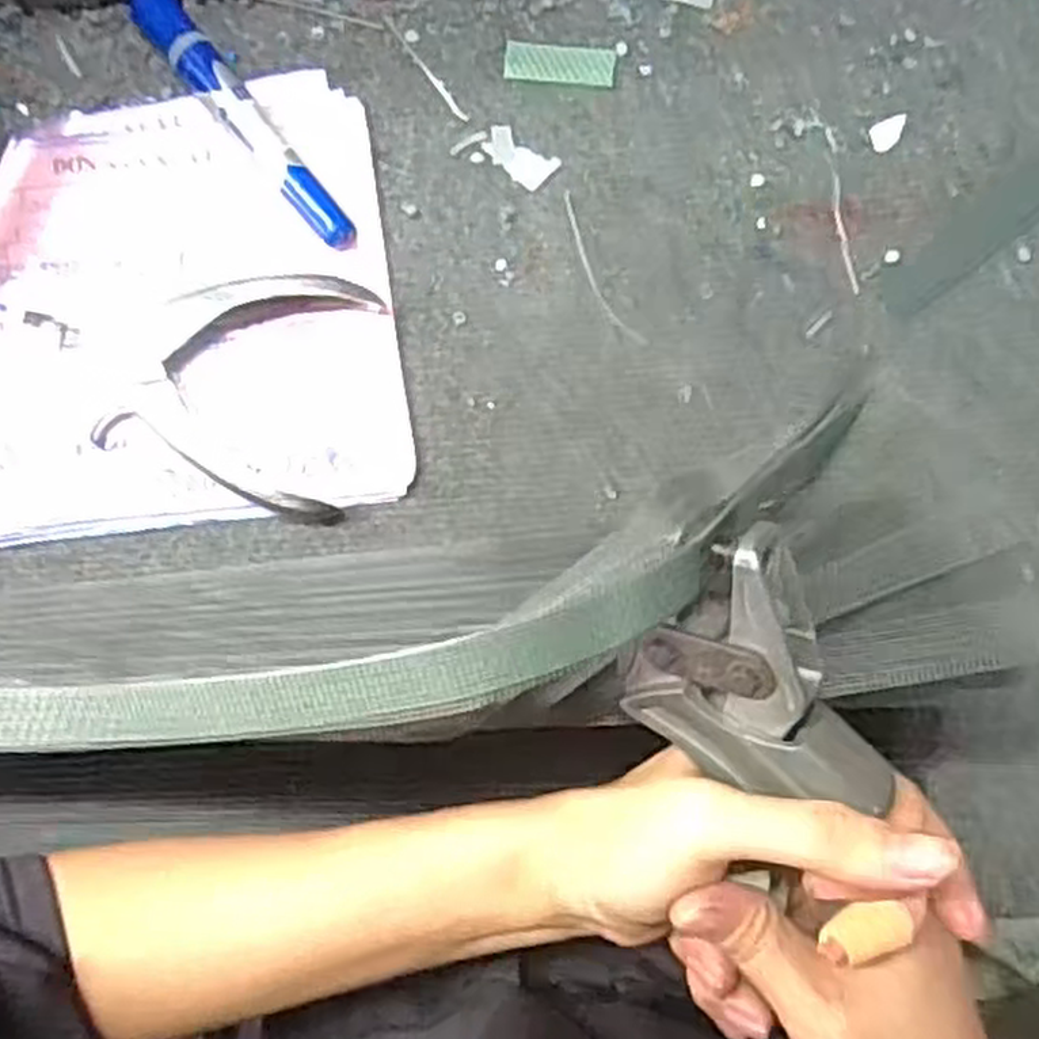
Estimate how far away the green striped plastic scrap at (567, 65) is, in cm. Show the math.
Opposite edges: (503, 61), (615, 69)
Real size ~ 4.8 cm
Size in pixels = sqrt((615 - 503)**2 + (69 - 61)**2) = 112 px
Focal length ~ 1020 px
Depth = focal length * real size / size in pixels = 1020 * 4.8 / 112 = 43.7 cm
